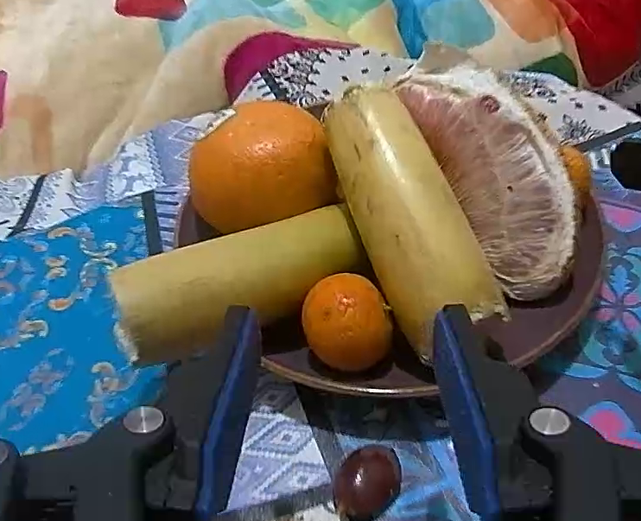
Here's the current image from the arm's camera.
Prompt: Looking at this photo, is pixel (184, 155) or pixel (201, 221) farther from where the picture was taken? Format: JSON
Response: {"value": "pixel (184, 155)"}

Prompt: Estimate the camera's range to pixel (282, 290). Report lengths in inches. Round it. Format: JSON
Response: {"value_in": 7}

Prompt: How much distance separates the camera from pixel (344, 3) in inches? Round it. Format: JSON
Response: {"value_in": 21}

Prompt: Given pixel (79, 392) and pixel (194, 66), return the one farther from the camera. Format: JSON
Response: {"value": "pixel (194, 66)"}

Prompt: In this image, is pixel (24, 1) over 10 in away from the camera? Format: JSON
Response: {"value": true}

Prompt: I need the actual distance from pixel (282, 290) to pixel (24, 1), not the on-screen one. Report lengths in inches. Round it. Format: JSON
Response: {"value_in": 24}

